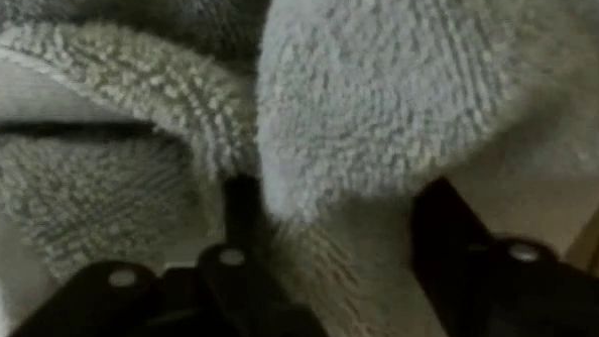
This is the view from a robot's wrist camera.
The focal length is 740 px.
[request] In this picture, how far from the camera is the blanket located at (432, 14) in cm?
[reply] 12.1
[request] Quick one: depth of point (396, 213) in cm?
[reply] 14.9
[request] What's the straight distance from point (396, 213) over to the blanket located at (432, 14) in cm?
[reply] 4.3
[request] Point (58, 116) is how far from point (97, 266) in cm?
[reply] 4.0
